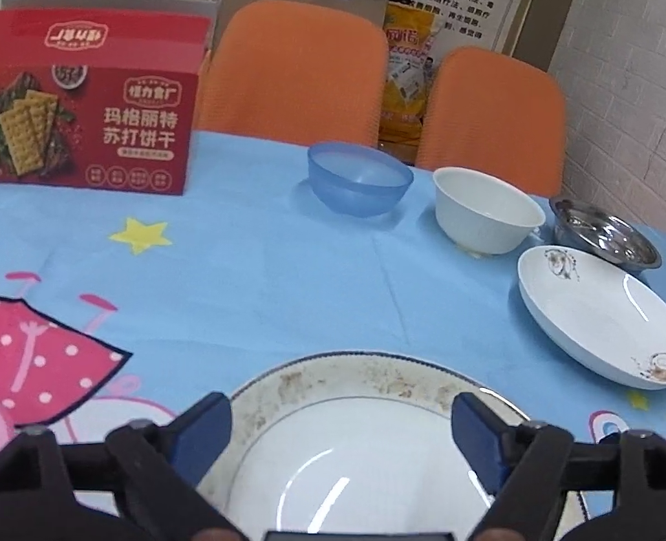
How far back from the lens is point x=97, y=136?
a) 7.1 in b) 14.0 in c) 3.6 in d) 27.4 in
b) 14.0 in

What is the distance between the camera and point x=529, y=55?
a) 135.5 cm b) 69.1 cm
a) 135.5 cm

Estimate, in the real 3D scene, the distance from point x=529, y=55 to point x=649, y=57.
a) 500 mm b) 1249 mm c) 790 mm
a) 500 mm

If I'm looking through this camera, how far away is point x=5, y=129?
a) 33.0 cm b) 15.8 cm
a) 33.0 cm

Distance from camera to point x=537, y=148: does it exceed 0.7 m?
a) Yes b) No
a) Yes

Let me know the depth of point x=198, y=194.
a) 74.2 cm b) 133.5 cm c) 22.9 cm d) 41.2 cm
d) 41.2 cm

